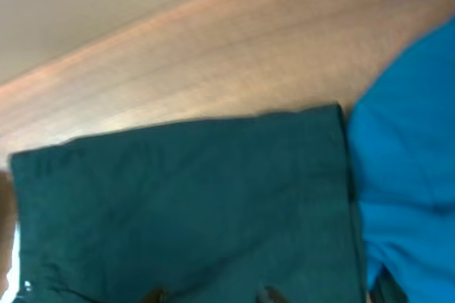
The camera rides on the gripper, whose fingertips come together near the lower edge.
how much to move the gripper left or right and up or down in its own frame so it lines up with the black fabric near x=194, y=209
left by 2.6 cm, then down by 14.1 cm

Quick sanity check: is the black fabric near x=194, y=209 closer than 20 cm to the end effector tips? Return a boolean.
false

